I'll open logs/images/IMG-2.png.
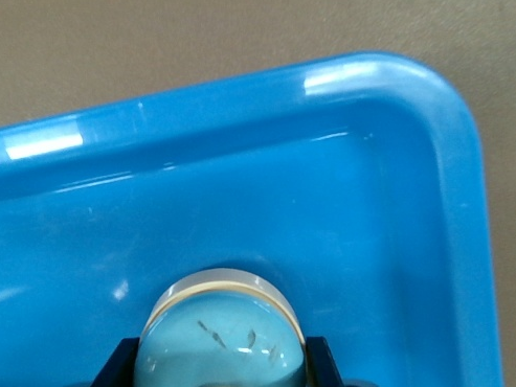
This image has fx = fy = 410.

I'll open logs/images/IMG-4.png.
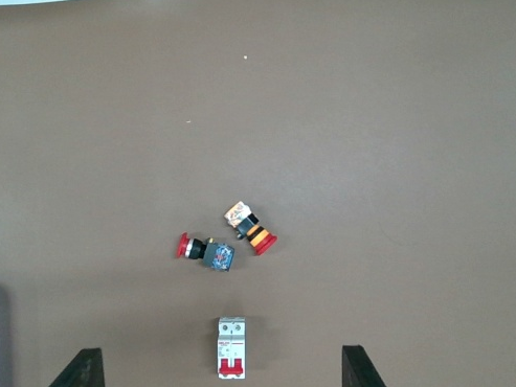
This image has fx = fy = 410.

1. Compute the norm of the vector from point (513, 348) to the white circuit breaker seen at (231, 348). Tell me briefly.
16.5 inches
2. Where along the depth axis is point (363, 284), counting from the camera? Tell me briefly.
Looks like 23.3 inches.
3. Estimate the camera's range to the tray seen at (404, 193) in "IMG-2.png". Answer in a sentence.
It's roughly 5.8 inches from the lens.
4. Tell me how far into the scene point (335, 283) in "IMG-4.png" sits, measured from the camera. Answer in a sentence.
The camera is 23.3 inches from point (335, 283) in "IMG-4.png".
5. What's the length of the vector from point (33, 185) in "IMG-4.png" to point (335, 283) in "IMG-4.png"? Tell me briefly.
Best guess: 18.4 inches.
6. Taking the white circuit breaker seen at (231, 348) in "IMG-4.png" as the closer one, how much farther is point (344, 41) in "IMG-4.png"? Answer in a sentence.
Point (344, 41) in "IMG-4.png" sits 3.6 inches further back.
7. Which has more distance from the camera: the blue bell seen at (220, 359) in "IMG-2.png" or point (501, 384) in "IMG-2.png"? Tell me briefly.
Point (501, 384) in "IMG-2.png", I'd say.
